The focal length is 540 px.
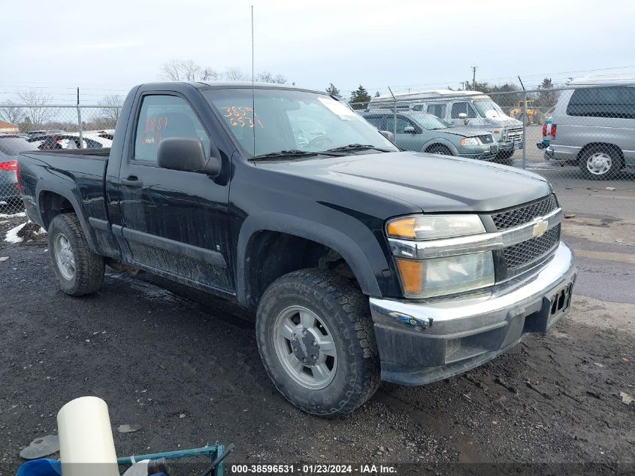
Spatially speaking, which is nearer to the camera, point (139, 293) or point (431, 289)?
point (431, 289)

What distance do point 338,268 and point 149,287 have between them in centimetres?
288

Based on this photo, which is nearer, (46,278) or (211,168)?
(211,168)

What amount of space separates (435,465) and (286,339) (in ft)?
3.49

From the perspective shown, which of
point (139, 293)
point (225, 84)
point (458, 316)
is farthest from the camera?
point (139, 293)

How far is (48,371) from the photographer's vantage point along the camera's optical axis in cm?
370

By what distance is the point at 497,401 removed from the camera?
3.20 m

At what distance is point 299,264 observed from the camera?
11.1 ft

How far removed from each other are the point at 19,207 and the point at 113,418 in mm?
8039

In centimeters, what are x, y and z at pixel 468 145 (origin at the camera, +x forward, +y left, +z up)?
(1269, -353, 216)

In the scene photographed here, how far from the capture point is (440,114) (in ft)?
50.1

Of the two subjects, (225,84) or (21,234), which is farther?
(21,234)

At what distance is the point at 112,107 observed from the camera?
11570 millimetres

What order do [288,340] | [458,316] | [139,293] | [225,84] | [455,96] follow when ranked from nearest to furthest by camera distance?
1. [458,316]
2. [288,340]
3. [225,84]
4. [139,293]
5. [455,96]

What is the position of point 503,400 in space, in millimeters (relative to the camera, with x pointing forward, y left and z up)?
(3209, -1097, -960)

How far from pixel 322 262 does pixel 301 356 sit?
58 centimetres

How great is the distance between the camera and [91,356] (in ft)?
12.9

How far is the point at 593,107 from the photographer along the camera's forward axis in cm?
1179

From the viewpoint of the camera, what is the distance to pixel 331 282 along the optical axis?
9.49 feet

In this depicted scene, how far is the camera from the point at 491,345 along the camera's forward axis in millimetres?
2664

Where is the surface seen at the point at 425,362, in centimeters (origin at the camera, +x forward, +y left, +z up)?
(255, -51, -58)

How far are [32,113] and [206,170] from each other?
35.9ft

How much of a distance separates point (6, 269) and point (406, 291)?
5.42m
